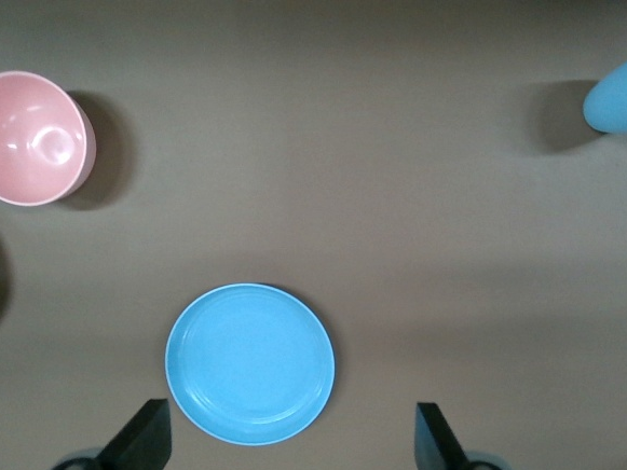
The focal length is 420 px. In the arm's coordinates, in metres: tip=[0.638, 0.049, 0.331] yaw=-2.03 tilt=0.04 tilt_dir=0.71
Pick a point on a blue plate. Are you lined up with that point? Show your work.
Blue plate: pixel (251, 363)
Where the gripper would land: (323, 282)
Error right in the image ≈ -0.088 m
Error up in the image ≈ -0.099 m
Image right, in the arm's axes = (cos(yaw), sin(yaw)) = (cos(-2.03), sin(-2.03)) = (-0.443, -0.896)
Image up, in the arm's axes = (-sin(yaw), cos(yaw)) = (0.896, -0.443)
Move = error right * image right + error up * image up = -0.088 * (-0.443, -0.896) + (-0.099) * (0.896, -0.443) = (-0.050, 0.123) m
Goal = tip + move = (0.638, 0.049) + (-0.050, 0.123) = (0.588, 0.172) m
Length of the move = sqrt((-0.050)^2 + 0.123^2) = 0.133 m
Lined up (within 0.02 m)? 0.133 >= 0.02, so no
